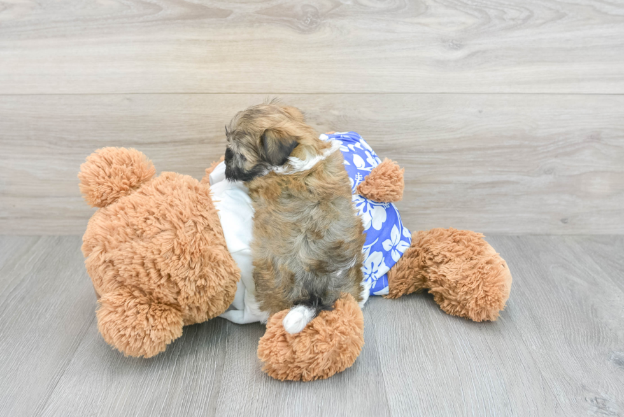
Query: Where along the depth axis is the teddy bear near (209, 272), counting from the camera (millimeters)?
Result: 524mm
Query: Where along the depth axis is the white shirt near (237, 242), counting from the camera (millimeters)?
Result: 542mm
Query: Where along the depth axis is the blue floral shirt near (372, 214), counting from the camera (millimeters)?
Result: 626mm
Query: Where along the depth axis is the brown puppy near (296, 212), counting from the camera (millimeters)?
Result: 530mm
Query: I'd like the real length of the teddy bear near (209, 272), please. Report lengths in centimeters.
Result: 41.2cm
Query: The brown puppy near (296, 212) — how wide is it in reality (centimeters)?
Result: 9.5cm
